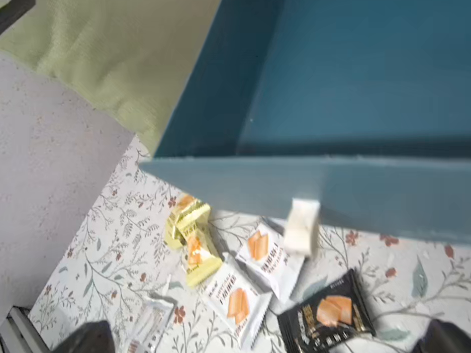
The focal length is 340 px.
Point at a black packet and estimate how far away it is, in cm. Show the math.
Position in the image: (313, 330)
Edges: (284, 344), (364, 300)
Apparent size = √((364 − 284)² + (344 − 300)²) = 91 px
Actual size ≈ 8.1 cm
Depth = focal length × actual size / apparent size = 340 × 8.1 / 91 = 30.3 cm
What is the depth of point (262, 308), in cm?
33.6
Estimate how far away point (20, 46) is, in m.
0.487
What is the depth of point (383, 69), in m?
0.191
